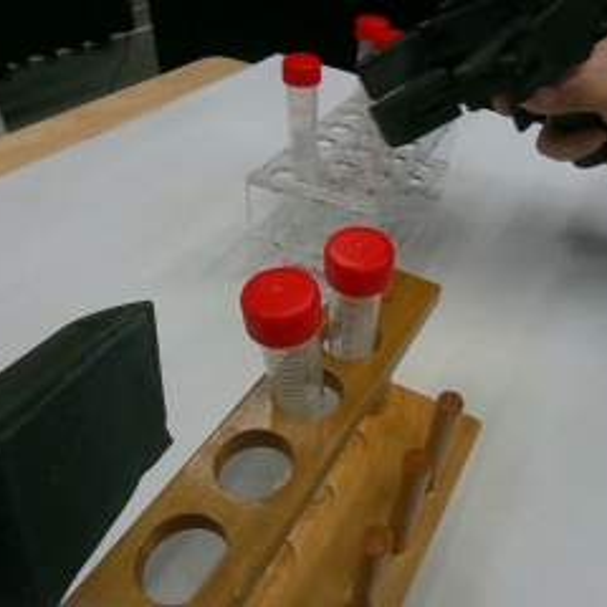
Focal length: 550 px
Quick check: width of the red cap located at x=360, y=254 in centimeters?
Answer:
2
